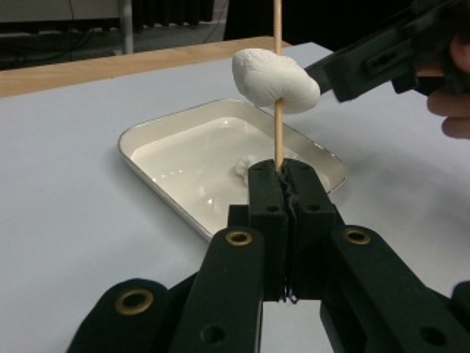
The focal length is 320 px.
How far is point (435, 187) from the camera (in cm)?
31.7
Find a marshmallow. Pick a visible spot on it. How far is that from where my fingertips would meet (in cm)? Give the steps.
Where the fingertips would meet: pixel (275, 198), depth ≈ 11.4 cm
Marshmallow: pixel (275, 81), depth ≈ 8.7 cm
Forward = object depth − fingertip depth = 8.7 − 11.4 = -2.7 cm
Right of the fingertips ≈ -0.2 cm
Down from the fingertips ≈ -3.3 cm
Total distance = √(forward² + right² + down²) = √((-2.7)² + (-0.2)² + (-3.3)²) = 4.3 cm
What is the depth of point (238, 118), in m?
0.339
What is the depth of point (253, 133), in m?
0.326
